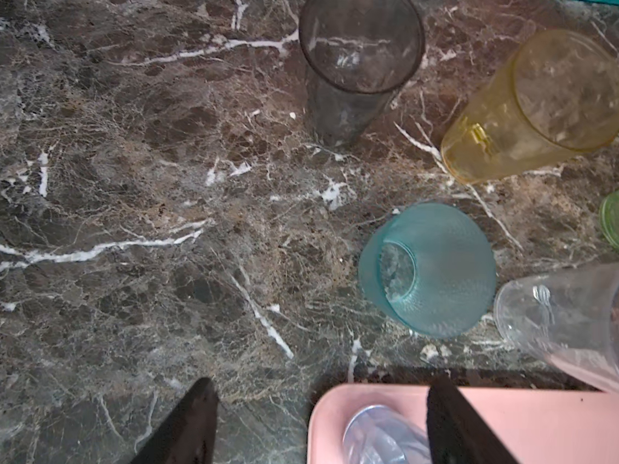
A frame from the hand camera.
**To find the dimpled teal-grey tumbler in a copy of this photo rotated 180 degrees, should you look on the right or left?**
Left

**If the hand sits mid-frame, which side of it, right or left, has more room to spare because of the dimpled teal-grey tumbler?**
Left

